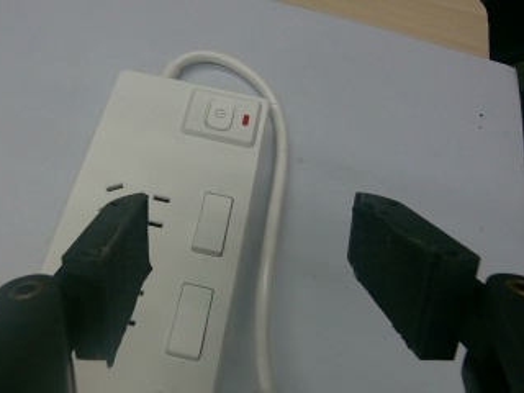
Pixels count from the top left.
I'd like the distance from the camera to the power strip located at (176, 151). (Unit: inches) The power strip located at (176, 151) has a depth from the camera of 7.0 in.
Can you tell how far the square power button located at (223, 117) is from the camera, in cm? In this image, the depth of the square power button located at (223, 117) is roughly 18.4 cm.
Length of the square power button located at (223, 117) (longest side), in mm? The longest measurement of the square power button located at (223, 117) is around 37 mm.
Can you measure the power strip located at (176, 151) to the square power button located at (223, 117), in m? The direct distance between the power strip located at (176, 151) and the square power button located at (223, 117) works out to 0.031 m.
